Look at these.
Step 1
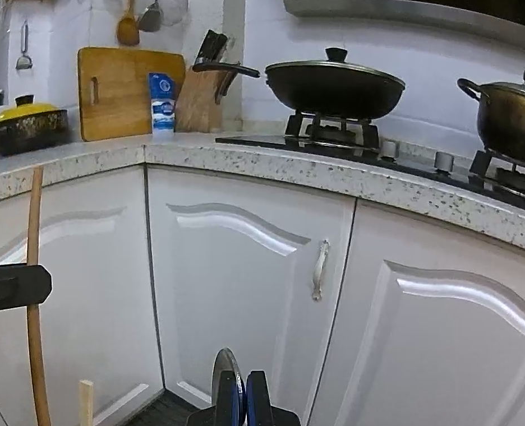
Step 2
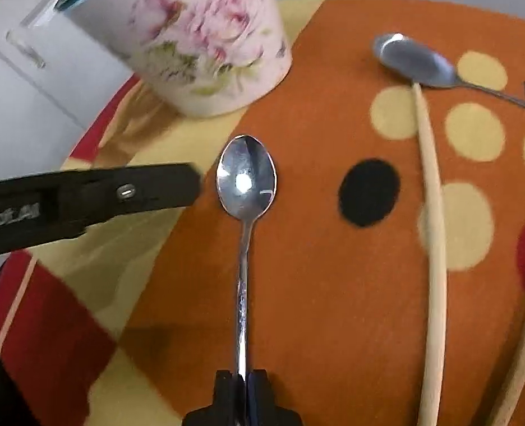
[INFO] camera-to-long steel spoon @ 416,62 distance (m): 0.164
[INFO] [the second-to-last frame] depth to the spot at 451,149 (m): 0.903
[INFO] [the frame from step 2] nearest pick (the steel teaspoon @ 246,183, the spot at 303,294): spot at 303,294
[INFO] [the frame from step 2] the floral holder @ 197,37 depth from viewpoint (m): 0.157
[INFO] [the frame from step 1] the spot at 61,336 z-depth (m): 0.583
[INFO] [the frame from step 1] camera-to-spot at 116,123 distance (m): 0.910
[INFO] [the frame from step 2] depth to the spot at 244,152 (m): 0.165
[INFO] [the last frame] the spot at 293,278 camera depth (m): 0.131
